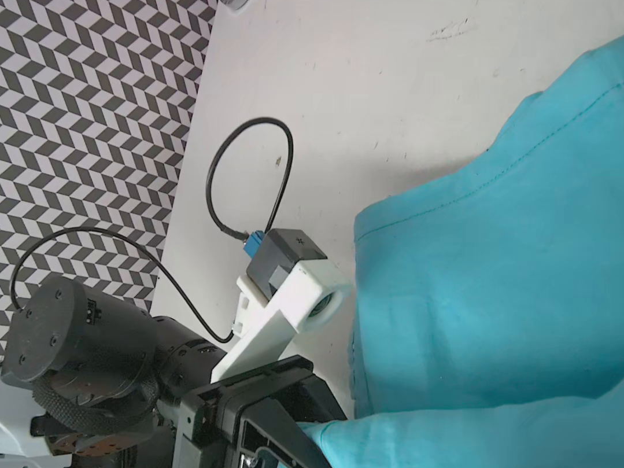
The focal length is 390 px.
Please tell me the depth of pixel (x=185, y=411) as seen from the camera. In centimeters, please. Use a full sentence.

From where the picture was taken, pixel (x=185, y=411) is about 18.3 cm away.

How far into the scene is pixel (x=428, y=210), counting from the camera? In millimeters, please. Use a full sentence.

The estimated depth of pixel (x=428, y=210) from the camera is 235 mm.

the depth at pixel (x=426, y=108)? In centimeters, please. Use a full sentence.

From where the picture was taken, pixel (x=426, y=108) is about 28.5 cm away.

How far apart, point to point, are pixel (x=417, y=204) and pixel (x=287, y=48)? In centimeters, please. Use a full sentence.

The distance of pixel (x=417, y=204) from pixel (x=287, y=48) is about 27.7 cm.

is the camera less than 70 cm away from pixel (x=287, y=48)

yes

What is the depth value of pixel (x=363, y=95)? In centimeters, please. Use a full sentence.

Pixel (x=363, y=95) sits 33.5 cm from the camera.

